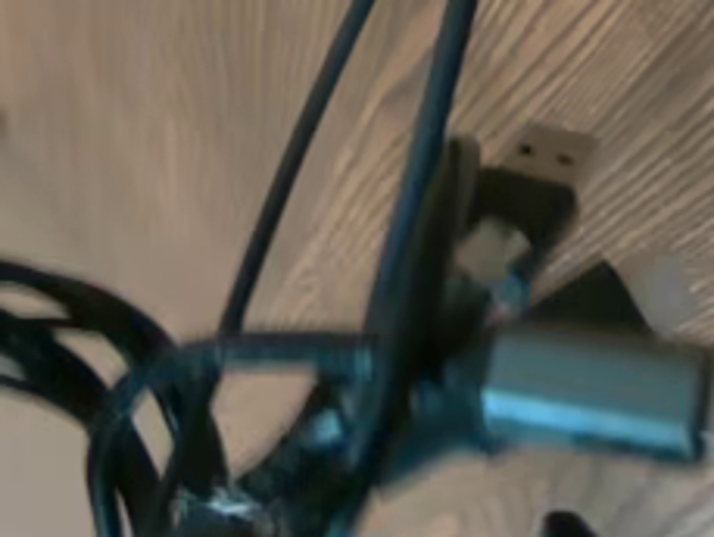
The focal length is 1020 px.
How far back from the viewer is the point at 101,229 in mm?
939

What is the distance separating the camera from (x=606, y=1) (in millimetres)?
264

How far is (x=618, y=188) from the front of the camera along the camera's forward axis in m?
0.302

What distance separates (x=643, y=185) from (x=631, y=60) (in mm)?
41

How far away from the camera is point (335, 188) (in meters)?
0.469

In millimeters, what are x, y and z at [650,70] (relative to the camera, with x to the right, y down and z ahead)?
(79, -53, 265)

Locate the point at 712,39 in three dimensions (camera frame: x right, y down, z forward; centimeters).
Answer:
(8.8, -5.6, 24.1)

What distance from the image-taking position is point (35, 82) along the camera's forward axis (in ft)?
2.775

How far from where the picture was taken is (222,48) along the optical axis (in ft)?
1.600

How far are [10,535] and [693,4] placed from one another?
87.0 centimetres

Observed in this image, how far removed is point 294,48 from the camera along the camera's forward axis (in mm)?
428

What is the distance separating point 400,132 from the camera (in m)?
0.391

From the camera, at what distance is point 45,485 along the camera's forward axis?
0.977 metres

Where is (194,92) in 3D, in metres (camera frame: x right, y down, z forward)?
(-0.087, -0.097, 0.552)
